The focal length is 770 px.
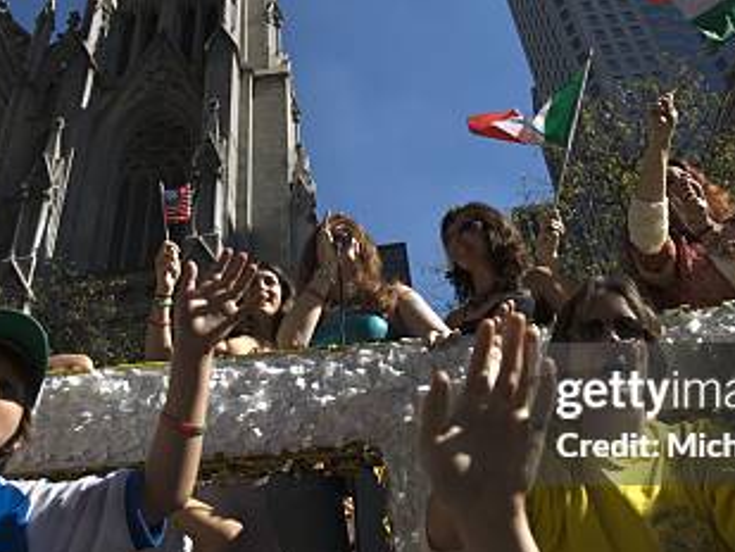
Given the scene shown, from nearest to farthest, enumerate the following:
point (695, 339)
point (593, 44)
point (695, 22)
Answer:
point (695, 339), point (695, 22), point (593, 44)

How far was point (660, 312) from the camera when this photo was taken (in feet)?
13.6

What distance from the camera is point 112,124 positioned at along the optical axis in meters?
27.7

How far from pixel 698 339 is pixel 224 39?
85.4 feet

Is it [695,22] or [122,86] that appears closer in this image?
[695,22]

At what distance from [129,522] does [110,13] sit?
33.4 meters

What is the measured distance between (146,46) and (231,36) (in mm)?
5093

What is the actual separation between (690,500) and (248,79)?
26.4 metres

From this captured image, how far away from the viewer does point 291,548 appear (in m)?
3.76

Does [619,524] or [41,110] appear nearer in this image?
[619,524]

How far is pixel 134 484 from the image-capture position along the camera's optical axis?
7.66 feet

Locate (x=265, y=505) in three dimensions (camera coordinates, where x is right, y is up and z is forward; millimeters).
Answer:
(-490, -1105, 3797)

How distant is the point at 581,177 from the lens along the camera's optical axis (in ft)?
50.6

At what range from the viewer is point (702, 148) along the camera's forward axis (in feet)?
58.2

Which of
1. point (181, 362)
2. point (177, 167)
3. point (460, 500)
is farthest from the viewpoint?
point (177, 167)

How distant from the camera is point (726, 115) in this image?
87.3 ft

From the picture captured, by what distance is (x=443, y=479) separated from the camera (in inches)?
60.4

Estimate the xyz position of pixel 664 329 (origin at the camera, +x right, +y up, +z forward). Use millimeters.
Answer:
(1437, -257, 3693)

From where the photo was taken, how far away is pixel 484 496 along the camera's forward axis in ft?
5.00

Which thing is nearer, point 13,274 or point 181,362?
point 181,362

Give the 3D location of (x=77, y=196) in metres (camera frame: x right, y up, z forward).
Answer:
(-9.35, 2.59, 25.33)

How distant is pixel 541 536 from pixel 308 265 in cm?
281

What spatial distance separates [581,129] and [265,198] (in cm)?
1030
